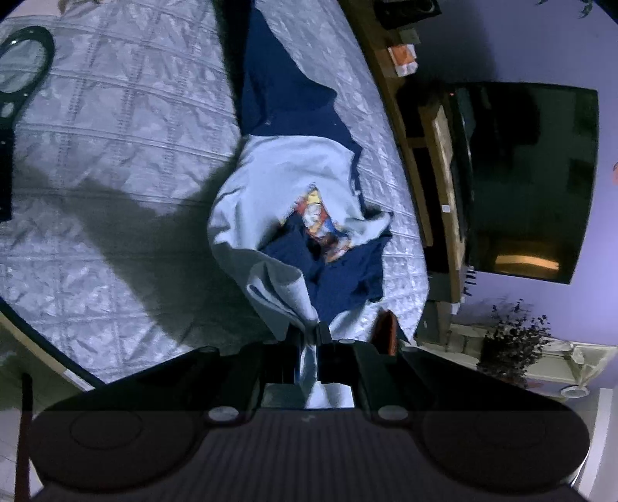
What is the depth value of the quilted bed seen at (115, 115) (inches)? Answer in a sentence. Seen from the camera, the quilted bed seen at (115, 115) lies at a depth of 7.0 inches.
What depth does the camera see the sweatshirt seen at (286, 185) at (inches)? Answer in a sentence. Looking through the camera, the sweatshirt seen at (286, 185) is about 13.3 inches away.
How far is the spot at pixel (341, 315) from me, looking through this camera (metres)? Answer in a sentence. The camera sees the spot at pixel (341, 315) at a depth of 0.477 metres.
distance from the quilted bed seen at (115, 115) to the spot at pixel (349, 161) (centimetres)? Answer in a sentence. Measured in 3D, the distance from the quilted bed seen at (115, 115) to the spot at pixel (349, 161) is 34.6 centimetres.
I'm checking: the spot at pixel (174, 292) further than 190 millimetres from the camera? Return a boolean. true
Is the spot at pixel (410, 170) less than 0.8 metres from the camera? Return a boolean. false
